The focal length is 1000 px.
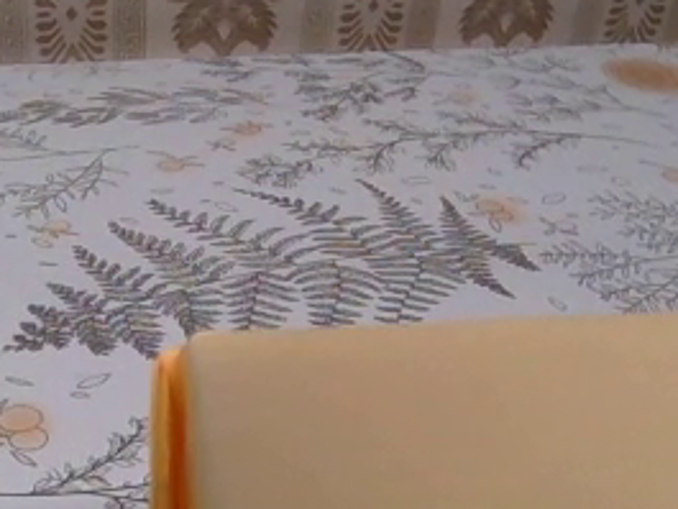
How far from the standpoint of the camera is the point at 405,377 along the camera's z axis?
76 millimetres

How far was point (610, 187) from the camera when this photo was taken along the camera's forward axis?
364 millimetres

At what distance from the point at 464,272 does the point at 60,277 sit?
4.62 inches

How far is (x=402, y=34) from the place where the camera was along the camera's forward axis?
505 millimetres

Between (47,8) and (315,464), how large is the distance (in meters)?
0.41

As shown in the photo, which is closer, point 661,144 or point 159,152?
point 159,152

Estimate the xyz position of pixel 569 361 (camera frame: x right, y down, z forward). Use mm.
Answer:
(17, 8, 78)

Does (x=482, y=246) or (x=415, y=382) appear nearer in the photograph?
(x=415, y=382)

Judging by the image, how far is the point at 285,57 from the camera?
0.45 m

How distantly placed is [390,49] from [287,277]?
24.5 cm

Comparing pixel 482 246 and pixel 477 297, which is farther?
pixel 482 246

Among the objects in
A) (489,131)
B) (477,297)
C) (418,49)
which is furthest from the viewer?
(418,49)

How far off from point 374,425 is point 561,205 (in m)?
0.29

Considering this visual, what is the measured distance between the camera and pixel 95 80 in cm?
40.1

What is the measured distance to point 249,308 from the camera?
0.27 metres

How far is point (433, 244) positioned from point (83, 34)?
0.22 metres

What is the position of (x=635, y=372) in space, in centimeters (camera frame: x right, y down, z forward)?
(2.1, 0.9, 7.7)

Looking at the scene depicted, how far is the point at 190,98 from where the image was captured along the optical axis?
395mm

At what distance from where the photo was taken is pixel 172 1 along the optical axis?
0.46m

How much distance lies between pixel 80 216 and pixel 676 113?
25.1 cm

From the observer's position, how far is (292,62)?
0.44 metres

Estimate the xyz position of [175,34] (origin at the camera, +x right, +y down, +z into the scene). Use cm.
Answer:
(-7.6, -10.0, 46.5)

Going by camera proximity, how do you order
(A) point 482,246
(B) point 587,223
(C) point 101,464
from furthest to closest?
(B) point 587,223 > (A) point 482,246 > (C) point 101,464
